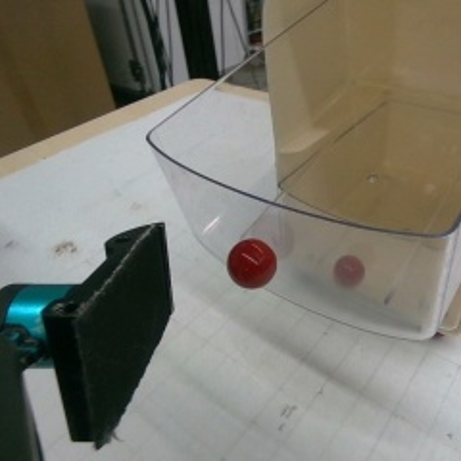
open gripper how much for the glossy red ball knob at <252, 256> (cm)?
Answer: approx. 1.6 cm
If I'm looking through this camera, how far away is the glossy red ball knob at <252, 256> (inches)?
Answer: approx. 5.5 in
